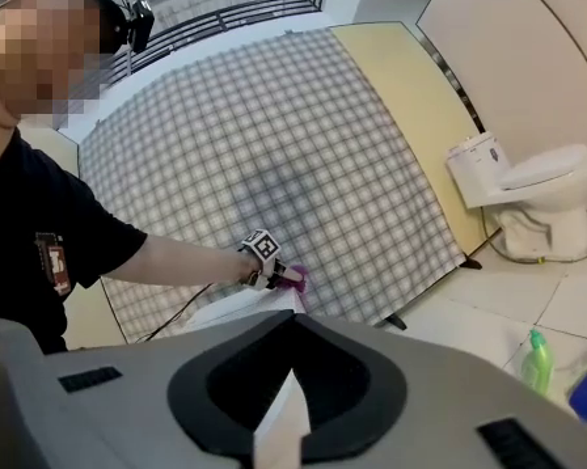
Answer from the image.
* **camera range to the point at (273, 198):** 86 cm
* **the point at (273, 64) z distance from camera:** 88 cm
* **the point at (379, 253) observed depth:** 89 cm
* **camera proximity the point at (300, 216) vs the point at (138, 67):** the point at (300, 216)
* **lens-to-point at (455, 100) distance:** 97 cm
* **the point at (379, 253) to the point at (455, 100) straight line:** 127 cm
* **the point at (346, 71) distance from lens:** 91 cm
